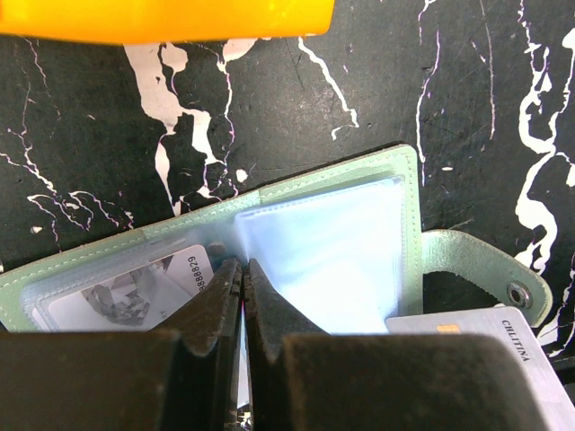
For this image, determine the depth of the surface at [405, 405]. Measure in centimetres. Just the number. 3
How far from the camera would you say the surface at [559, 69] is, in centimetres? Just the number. 15
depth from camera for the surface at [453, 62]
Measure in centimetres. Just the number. 14
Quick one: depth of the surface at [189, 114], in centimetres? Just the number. 12
